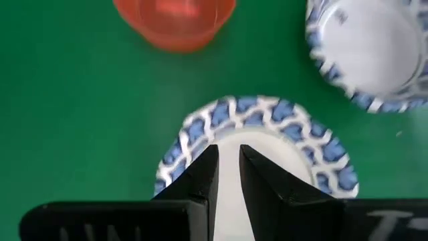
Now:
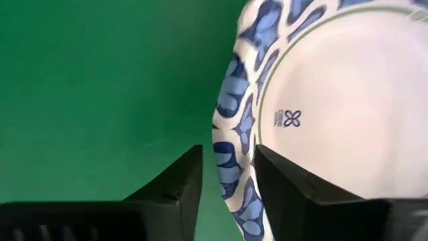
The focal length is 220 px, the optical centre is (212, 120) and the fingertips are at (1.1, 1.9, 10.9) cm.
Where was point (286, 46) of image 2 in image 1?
[213, 138]
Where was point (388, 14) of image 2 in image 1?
[271, 136]
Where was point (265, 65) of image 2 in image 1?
[197, 145]
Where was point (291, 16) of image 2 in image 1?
[213, 125]
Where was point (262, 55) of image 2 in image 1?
[193, 140]
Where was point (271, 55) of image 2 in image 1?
[202, 141]
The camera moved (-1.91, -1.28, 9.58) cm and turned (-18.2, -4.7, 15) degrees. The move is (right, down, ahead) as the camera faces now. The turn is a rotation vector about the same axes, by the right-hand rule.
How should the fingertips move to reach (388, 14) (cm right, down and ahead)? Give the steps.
In image 1: (271, 136)
Lens distortion: small
With the camera's turn undone = (271, 136) rotated by (18.2, 4.7, -15) degrees = (286, 46)
Shift in x = 286 - 388 = -102 px
Pixels from centre = 286 - 212 = 74 px
Depth = (focal length * move right - pixels from centre * move ahead) / shift = (220 * (-1.91) - 74 * 9.58) / (-102) = (-420.2 - 708.92) / (-102) = -1129.12 / (-102) = 11.1 cm
Right of the camera ≈ 9.1 cm
Down from the camera ≈ -5.4 cm
From the fingertips = (right, down, depth) - fingertips = (9.1, -5.4, 11.1) - (1.1, 1.9, 10.9) = (8.0, -7.3, 0.2) cm
Between the fingers? no
